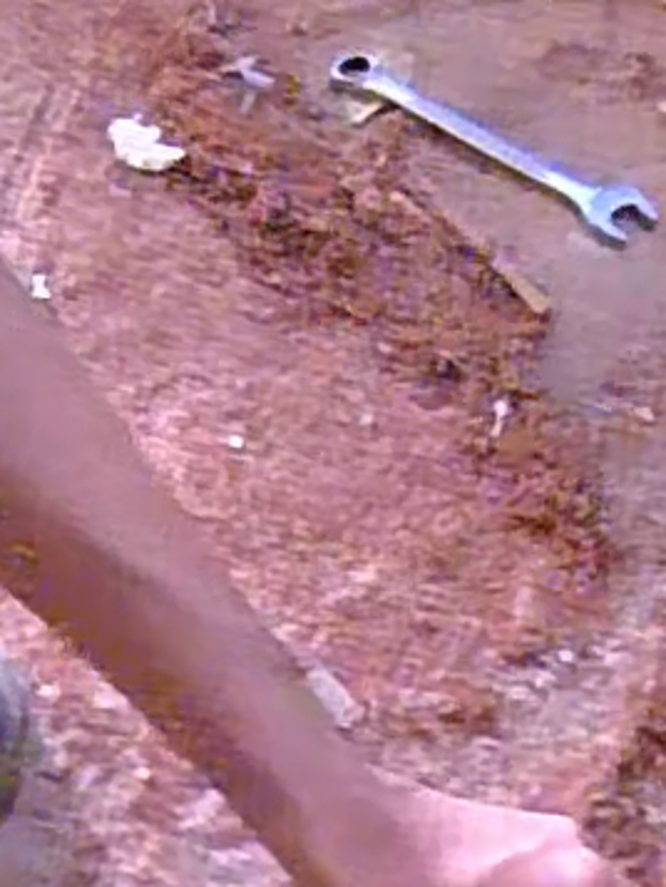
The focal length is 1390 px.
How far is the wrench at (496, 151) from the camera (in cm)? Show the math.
Edge pixels: (330, 70), (650, 230)
Real span across the line of sight ≈ 19.2 cm
Apparent span = √((650 − 330)² + (230 − 70)²) = 358 px
Distance from the camera = focal length × real span / apparent span = 1390 × 19.2 / 358 = 74.5 cm
